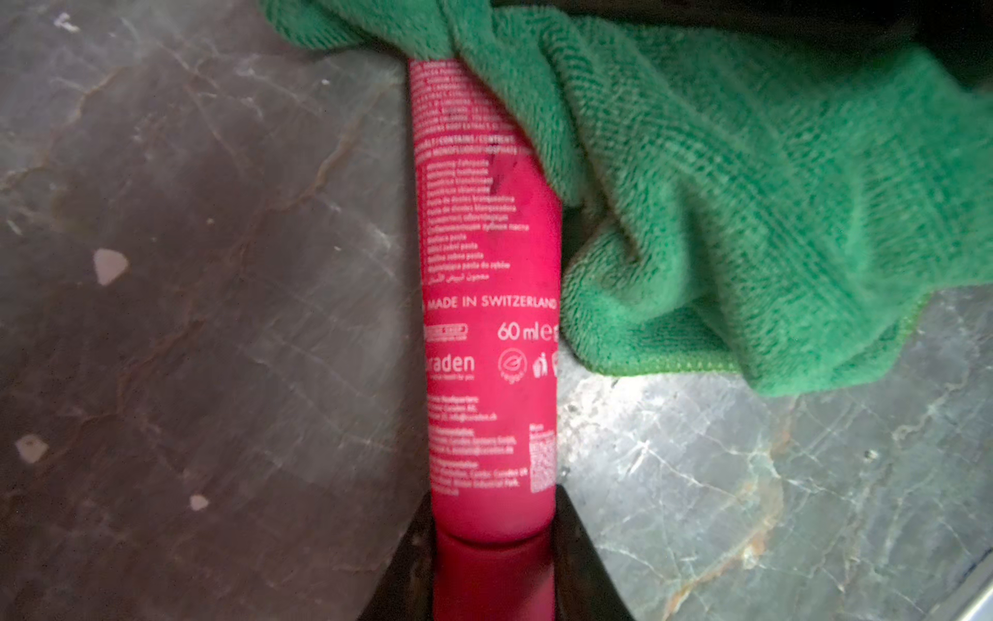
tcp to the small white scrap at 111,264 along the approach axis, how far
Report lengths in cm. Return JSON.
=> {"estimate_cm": 2.5}
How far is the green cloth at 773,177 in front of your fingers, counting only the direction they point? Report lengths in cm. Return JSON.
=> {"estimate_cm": 0.7}
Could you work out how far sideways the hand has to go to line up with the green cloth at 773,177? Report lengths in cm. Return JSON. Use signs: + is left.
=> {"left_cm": -5.3}
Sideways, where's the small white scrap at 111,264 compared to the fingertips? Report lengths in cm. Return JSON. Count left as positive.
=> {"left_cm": 10.2}
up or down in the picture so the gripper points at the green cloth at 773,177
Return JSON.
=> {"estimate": "up"}
